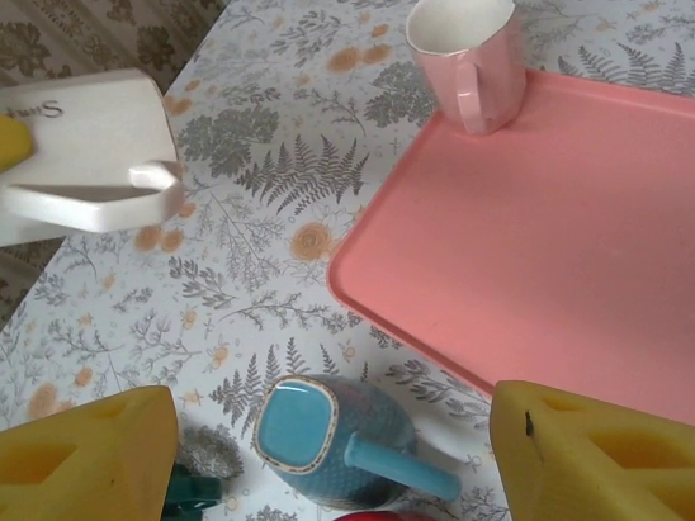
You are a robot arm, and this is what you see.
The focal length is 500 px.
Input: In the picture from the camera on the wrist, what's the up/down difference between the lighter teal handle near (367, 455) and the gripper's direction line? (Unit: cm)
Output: 15.7 down
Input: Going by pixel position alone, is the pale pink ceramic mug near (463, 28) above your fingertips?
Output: yes
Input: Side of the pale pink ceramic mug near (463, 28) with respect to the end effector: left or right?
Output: right
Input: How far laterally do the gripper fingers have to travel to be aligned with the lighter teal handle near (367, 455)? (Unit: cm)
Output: 2.1 right
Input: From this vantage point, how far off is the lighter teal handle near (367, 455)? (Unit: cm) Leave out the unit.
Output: 26.6
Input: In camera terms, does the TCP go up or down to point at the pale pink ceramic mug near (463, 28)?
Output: up
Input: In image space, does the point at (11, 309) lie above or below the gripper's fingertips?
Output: above
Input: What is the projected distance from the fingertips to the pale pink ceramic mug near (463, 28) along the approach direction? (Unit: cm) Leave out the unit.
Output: 35.9
